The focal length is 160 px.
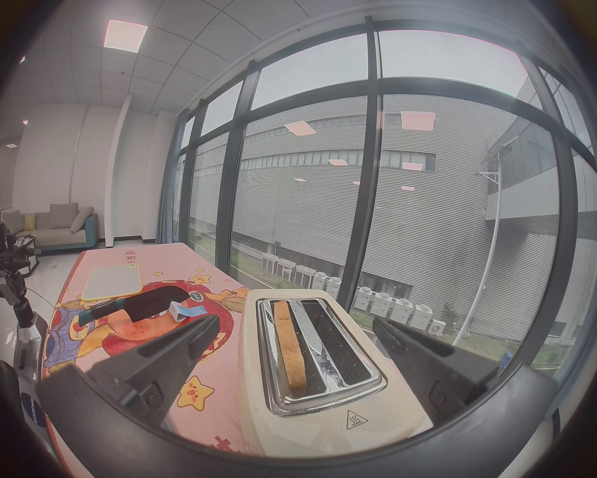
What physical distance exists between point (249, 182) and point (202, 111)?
220.8 centimetres

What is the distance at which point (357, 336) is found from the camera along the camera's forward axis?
0.517 feet

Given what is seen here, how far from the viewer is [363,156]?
865 millimetres

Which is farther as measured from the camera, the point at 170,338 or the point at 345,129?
the point at 345,129

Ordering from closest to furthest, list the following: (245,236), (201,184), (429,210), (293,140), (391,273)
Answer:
(429,210) < (391,273) < (293,140) < (245,236) < (201,184)

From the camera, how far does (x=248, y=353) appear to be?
0.120 meters

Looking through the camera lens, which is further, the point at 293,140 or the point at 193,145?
the point at 193,145

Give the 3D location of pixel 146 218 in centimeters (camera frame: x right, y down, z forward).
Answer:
(-322.0, -43.2, 264.6)

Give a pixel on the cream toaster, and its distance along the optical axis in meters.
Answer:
(323, 374), 0.107 meters

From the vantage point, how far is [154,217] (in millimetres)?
2781

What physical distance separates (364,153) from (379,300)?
913mm

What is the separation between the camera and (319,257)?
48.57 inches

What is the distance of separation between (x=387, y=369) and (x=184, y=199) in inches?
129.86

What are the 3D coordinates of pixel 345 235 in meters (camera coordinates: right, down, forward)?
(0.324, -0.025, 1.108)

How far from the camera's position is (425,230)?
79.1 cm

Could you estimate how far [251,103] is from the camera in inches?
62.28

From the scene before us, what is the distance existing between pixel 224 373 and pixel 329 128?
1.446 metres

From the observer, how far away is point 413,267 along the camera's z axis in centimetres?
83.8
